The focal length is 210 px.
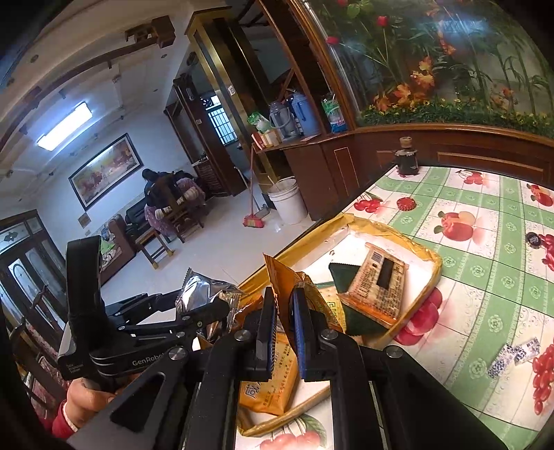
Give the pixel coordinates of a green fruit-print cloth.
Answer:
[485, 242]

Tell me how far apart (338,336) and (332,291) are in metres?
0.168

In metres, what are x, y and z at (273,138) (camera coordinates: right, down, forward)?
(-0.083, -0.892, 1.761)

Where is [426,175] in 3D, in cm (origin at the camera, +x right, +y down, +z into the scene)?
(35.6, -15.8, 42.6)

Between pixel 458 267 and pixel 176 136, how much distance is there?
5.356 metres

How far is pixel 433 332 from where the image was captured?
0.174 metres

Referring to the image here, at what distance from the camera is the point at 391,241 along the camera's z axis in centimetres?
28.0

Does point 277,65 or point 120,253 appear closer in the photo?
point 277,65

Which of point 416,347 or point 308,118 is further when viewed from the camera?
point 308,118

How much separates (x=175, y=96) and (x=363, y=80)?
411.6 centimetres

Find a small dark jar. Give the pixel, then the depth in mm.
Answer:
(407, 158), 438 mm

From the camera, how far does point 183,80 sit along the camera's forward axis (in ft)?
8.682

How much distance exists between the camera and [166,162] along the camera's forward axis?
4175mm

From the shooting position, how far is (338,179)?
1.465m

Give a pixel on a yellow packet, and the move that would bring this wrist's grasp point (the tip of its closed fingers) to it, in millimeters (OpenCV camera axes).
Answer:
(273, 384), offset (-11, 113, 52)

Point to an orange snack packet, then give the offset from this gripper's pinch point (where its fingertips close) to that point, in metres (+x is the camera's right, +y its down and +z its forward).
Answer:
(280,277), offset (-0.002, -0.014, -0.007)

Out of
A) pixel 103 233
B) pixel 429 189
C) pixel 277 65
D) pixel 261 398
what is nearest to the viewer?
pixel 261 398

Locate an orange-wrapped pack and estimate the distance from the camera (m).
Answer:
(379, 287), 0.201 m

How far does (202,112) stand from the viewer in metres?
3.070

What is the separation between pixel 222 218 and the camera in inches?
119.32

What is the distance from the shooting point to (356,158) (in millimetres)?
1345

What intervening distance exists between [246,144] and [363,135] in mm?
1370
